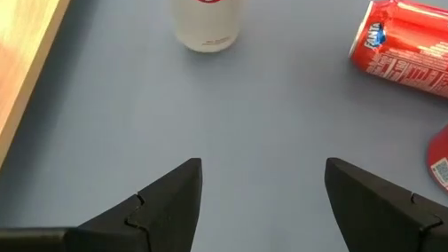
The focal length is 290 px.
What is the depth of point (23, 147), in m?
0.258
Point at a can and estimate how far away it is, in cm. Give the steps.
Position in the image: (440, 51)
Endpoints: (426, 90), (445, 10)
Size in the image = sqrt((445 - 426)^2 + (90 - 10)^2) = 82 px
Actual size: about 6.1 cm
Depth = focal length * actual size / size in the image = 290 * 6.1 / 82 = 21.6 cm
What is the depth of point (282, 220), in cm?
21.5
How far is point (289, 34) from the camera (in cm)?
29.9
